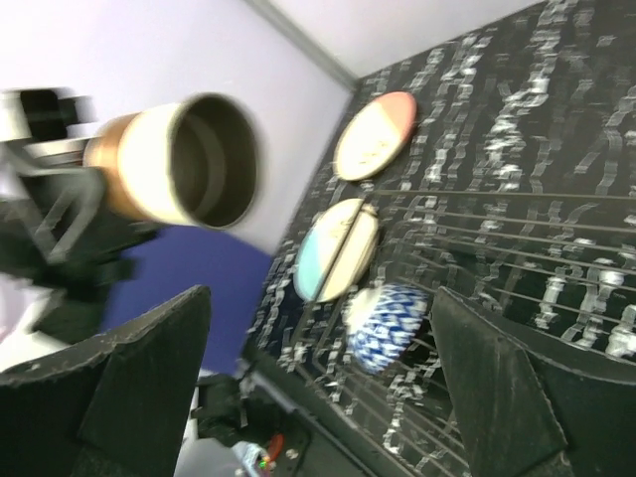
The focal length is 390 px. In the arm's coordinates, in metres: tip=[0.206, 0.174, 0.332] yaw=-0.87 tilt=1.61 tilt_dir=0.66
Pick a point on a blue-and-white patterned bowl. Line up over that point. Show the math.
Blue-and-white patterned bowl: at (385, 315)
Going straight down, the gripper lands at: (623, 452)
Error right in the image ≈ -0.133 m
Error up in the image ≈ 0.146 m
Image right, in the arm's axes = (cos(yaw), sin(yaw)) = (cos(-0.87), sin(-0.87)) = (0.645, -0.764)
Image up, in the arm's axes = (-sin(yaw), cos(yaw)) = (0.764, 0.645)
Move = error right × image right + error up × image up = -0.133 × (0.645, -0.764) + 0.146 × (0.764, 0.645) = (0.026, 0.196) m
Target = tip + move = (0.206, 0.174) + (0.026, 0.196) = (0.232, 0.370) m
Distance to move = √(0.026² + 0.196²) = 0.198 m
Lined up to begin with (within 0.02 m)? 0.198 ≥ 0.02, so no
